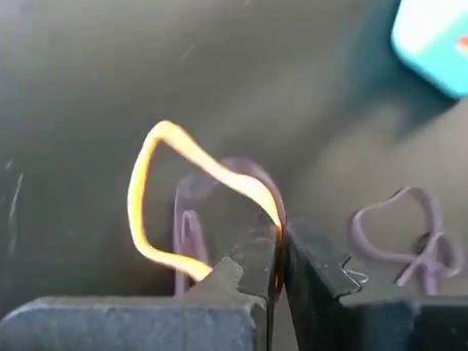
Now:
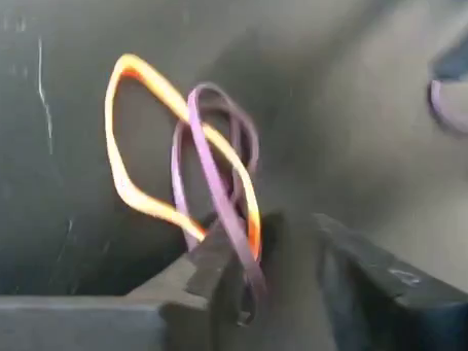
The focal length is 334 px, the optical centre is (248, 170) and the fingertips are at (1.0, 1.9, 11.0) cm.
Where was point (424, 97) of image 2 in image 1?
[346, 226]
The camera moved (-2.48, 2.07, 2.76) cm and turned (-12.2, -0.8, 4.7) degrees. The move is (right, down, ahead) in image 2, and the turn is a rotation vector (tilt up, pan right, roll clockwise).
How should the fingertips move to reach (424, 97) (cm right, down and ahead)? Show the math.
Same point in image 1: (346, 226)
Lens distortion: small
With the camera's turn undone = (346, 226) rotated by (12.2, 0.8, -4.7) degrees = (351, 146)
Shift in x = 351 - 424 = -73 px
Pixels from centre = 351 - 248 = 103 px
Depth = (focal length * move right - pixels from centre * move ahead) / shift = (334 * (-2.48) - 103 * 2.76) / (-73) = (-828.32 - 284.28) / (-73) = -1112.6 / (-73) = 15.2 cm
Right of the camera = (x - centre x) * depth / focal length = (424 - 248) * 15.2 / 334 = 8.0 cm
Down from the camera = (y - centre y) * depth / focal length = (97 - 170) * 15.2 / 334 = -3.3 cm
Offset = (right, down, depth) - fingertips = (8.0, -3.3, 15.2) - (1.0, 1.9, 11.0) = (7.0, -5.2, 4.2) cm
Between the fingers? no
